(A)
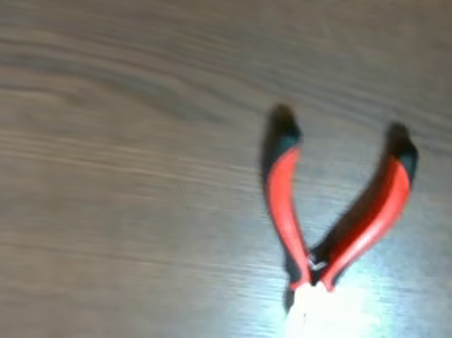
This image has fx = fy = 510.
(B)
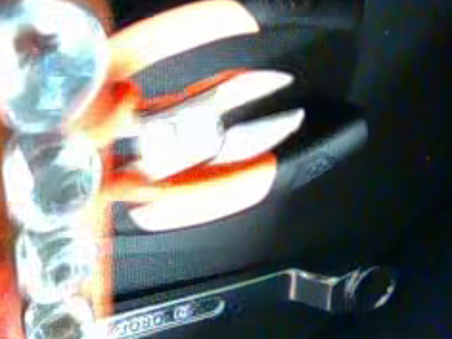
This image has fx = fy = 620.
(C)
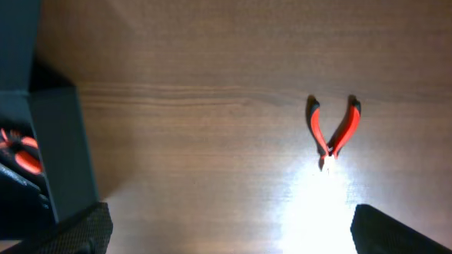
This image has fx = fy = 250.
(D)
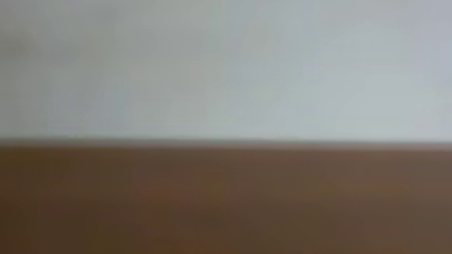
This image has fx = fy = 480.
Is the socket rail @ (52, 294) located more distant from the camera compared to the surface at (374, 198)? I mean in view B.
No.
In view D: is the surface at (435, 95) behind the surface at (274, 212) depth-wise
Yes.
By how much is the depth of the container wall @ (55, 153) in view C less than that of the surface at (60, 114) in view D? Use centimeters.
31.4cm.
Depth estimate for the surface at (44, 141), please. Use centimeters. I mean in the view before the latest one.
27.9cm.
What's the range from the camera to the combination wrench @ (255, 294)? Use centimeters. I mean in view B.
17.5cm.
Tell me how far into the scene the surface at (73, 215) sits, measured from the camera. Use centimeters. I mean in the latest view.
45.1cm.
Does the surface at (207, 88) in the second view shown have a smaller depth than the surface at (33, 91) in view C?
Yes.
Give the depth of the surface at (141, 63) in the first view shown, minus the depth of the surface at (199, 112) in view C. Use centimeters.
-12.1cm.
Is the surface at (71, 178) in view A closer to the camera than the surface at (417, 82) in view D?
Yes.
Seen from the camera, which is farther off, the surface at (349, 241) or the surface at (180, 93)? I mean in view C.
The surface at (349, 241).
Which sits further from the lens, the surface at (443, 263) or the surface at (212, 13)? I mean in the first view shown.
The surface at (443, 263).
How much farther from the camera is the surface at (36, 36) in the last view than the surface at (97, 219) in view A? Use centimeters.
32.1cm.
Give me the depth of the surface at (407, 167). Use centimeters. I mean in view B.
18.0cm.
